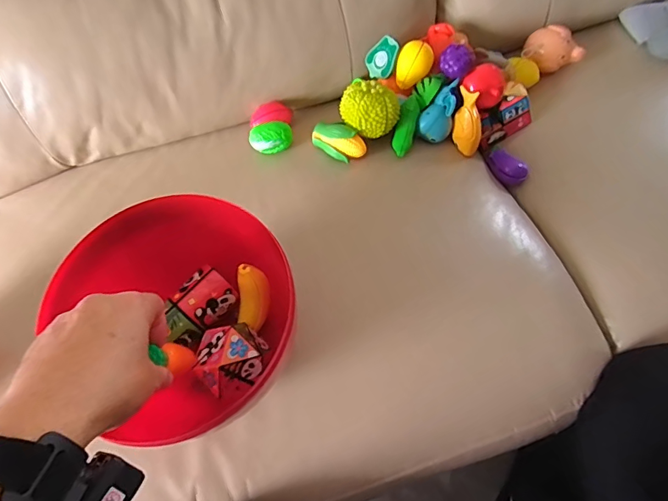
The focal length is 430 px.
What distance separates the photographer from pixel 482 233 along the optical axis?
1.804 feet

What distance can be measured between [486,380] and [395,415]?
0.372ft

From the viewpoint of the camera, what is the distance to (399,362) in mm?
496

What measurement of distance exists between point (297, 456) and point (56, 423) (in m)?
0.271

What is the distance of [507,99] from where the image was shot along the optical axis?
0.600 metres

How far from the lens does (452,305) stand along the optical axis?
522 mm

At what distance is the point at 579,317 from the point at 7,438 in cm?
54.4

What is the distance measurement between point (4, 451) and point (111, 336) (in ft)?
0.275

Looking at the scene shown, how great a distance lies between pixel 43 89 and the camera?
546 millimetres

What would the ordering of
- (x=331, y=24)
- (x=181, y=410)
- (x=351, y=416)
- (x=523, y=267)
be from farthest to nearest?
(x=331, y=24)
(x=523, y=267)
(x=351, y=416)
(x=181, y=410)

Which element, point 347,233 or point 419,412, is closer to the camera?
point 419,412

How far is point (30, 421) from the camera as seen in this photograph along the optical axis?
0.219 m

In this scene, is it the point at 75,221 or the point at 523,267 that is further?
the point at 75,221

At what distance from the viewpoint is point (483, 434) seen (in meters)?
0.467

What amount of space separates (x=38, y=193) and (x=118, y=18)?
0.301 meters

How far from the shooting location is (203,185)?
1.968ft

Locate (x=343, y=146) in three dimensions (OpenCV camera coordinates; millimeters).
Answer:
(13, -139, 571)

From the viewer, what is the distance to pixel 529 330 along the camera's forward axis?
501 mm

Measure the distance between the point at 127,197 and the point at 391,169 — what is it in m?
0.379

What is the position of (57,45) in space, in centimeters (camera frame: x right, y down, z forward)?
(-34.0, -25.2, 52.4)

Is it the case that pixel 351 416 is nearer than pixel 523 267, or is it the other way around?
pixel 351 416

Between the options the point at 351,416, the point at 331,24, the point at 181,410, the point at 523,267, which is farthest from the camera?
the point at 331,24

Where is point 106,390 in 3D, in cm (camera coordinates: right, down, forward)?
(-13.2, 8.2, 24.8)
